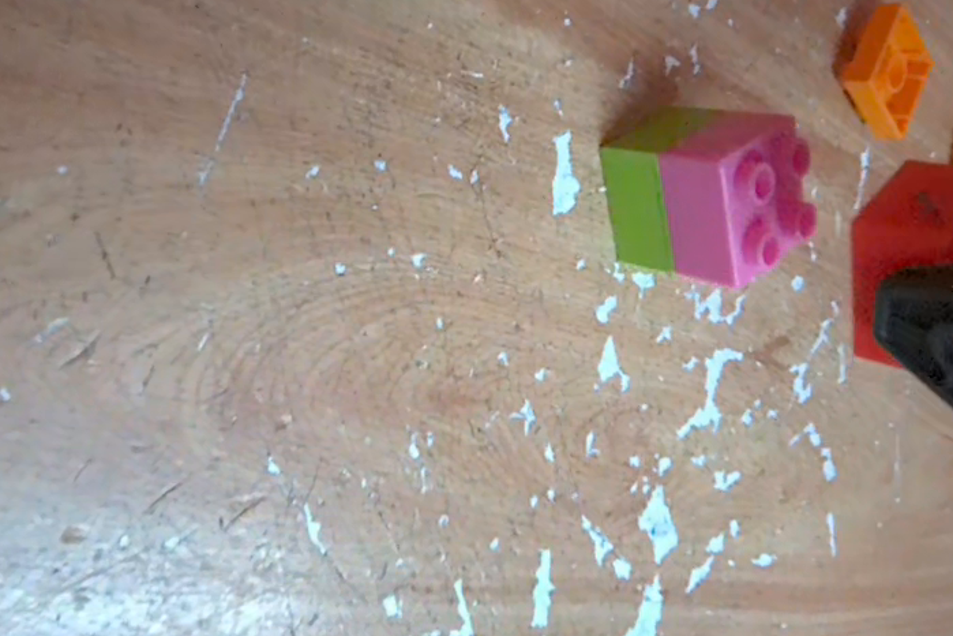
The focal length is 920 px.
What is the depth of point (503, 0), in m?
0.216
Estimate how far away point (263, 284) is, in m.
0.185
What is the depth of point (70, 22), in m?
0.156
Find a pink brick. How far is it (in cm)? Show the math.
Pixel: (743, 216)
Endpoints: (667, 207), (802, 192)
Size in the image = sqrt((802 - 667)^2 + (207 - 192)^2) = 136 px
True size: about 3.5 cm
Depth = focal length * true size / size in the image = 920 * 3.5 / 136 = 23.7 cm
